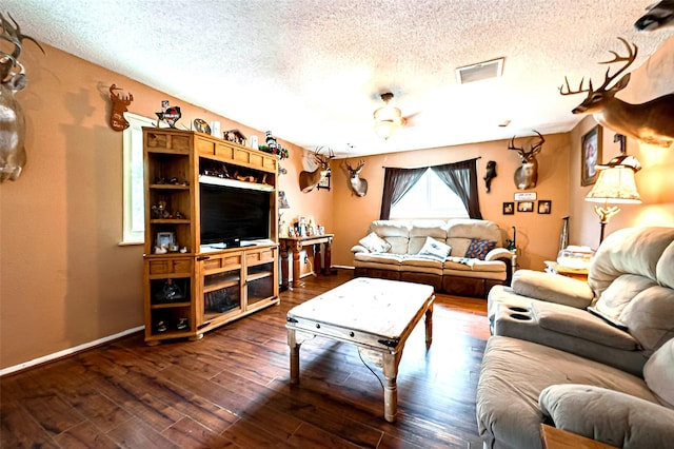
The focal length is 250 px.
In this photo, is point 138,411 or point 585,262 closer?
point 138,411

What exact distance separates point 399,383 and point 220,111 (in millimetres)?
3546

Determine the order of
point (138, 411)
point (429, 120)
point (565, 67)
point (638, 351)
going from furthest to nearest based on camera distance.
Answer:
point (429, 120), point (565, 67), point (138, 411), point (638, 351)

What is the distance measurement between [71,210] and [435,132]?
4433mm

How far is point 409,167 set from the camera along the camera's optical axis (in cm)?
520

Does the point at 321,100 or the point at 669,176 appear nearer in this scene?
the point at 669,176

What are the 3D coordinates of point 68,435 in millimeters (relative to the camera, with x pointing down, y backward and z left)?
(1145, -1380, 1454)

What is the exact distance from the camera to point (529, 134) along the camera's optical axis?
13.6 ft

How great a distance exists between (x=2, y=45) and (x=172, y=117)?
110cm

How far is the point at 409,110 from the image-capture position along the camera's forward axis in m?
3.14

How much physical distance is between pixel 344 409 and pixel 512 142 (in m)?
4.71

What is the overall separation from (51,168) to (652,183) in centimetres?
477

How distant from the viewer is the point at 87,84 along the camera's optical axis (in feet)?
7.38

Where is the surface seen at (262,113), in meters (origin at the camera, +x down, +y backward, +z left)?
(-1.45, -3.31, 0.97)

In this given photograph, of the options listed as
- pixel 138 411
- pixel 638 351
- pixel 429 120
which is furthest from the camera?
pixel 429 120

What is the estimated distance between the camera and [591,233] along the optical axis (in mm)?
3029

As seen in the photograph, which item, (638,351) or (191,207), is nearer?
(638,351)

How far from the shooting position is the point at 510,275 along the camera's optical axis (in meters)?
4.01

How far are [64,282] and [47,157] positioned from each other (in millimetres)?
1044

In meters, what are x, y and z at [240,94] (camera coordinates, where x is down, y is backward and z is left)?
(-1.42, -2.78, 1.05)

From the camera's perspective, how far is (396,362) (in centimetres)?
148

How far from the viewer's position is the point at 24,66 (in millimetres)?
1951

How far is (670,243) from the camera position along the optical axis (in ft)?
4.43
